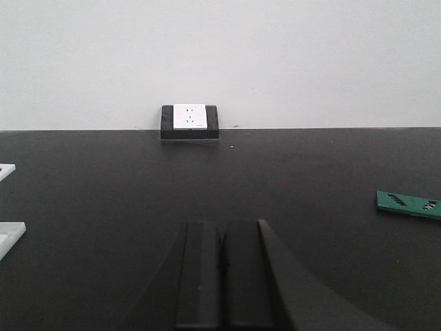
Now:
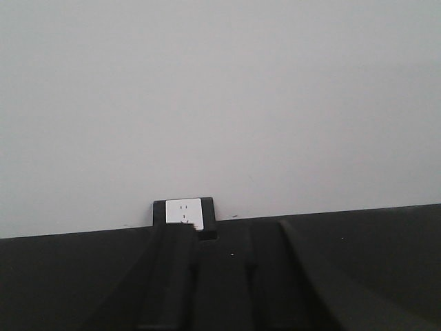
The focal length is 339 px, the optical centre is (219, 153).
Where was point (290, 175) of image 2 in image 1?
[289, 89]
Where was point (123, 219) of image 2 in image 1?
[134, 121]
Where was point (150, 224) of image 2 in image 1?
[159, 127]
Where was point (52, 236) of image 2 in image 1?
[69, 131]
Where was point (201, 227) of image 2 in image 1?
[205, 127]
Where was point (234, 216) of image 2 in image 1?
[235, 126]
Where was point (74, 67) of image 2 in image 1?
out of view
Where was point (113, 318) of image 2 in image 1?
on the gripper
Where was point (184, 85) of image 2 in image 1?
out of view
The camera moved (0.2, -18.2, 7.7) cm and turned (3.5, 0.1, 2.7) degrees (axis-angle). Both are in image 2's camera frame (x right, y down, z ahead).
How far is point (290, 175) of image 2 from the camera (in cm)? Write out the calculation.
Match in image 1: (289, 89)
Lens distortion: small
Without the rotation = (289, 89) rotated by (-3.5, -0.1, -2.7) degrees = (285, 107)
Disparity in y = 107 − 175 = -68 px
Pixels from centre = 107 − 153 = -46 px
Depth = (focal length × move down − pixels from centre × move ahead) ÷ disparity = (339 × (-18.2) − (-46) × 7.7) ÷ (-68) = (-6169.8 − (-354.2)) ÷ (-68) = -5815.6 ÷ (-68) = 85.5 cm
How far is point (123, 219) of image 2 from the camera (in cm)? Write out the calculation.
Match in image 1: (134, 121)
Lens distortion: small
Without the rotation = (134, 121) rotated by (-3.5, -0.1, -2.7) degrees = (133, 146)
Disparity in y = 146 − 219 = -73 px
Pixels from centre = 146 − 153 = -7 px
Depth = (focal length × move down − pixels from centre × move ahead) ÷ disparity = (339 × (-18.2) − (-7) × 7.7) ÷ (-73) = (-6169.8 − (-53.9)) ÷ (-73) = -6115.9 ÷ (-73) = 83.8 cm
